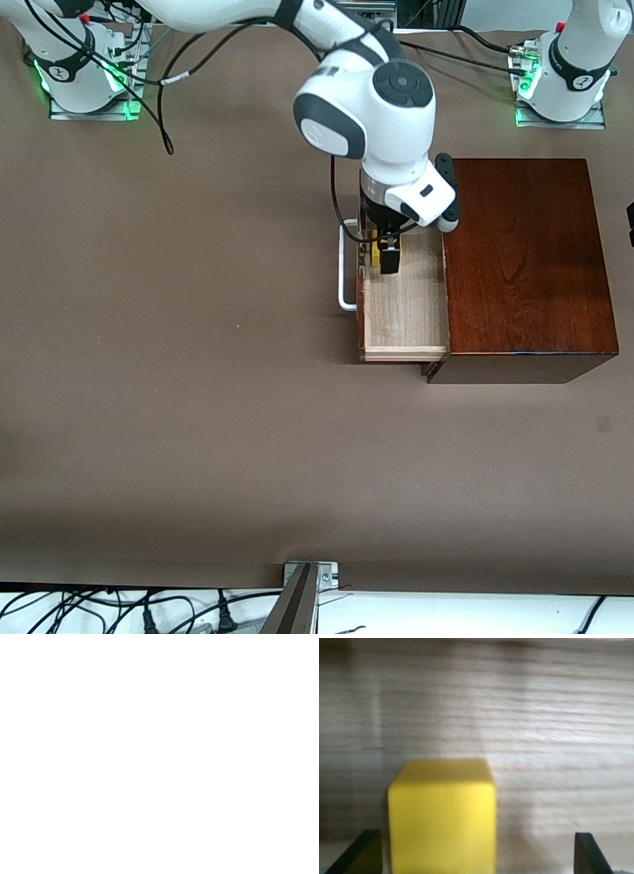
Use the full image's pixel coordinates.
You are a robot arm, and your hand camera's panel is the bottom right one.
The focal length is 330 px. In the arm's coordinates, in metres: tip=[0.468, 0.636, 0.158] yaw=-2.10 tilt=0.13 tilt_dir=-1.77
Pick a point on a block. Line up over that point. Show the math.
Block: pixel (442, 821)
Going straight down, the gripper lands at: (481, 840)
Offset right in the image ~ -0.018 m
Offset up in the image ~ 0.014 m
Image right, in the arm's axes = (cos(yaw), sin(yaw)) = (cos(-2.10), sin(-2.10)) = (-0.505, -0.863)
Image up, in the arm's axes = (-sin(yaw), cos(yaw)) = (0.863, -0.505)
Move = offset right * image right + offset up * image up = -0.018 * (-0.505, -0.863) + 0.014 * (0.863, -0.505) = (0.021, 0.008) m
New position = tip + move = (0.468, 0.636) + (0.021, 0.008) = (0.489, 0.644) m
Distance to move = sqrt(0.021**2 + 0.008**2) = 0.022 m
Lined up to begin with (within 0.02 m)? 0.022 >= 0.02, so no
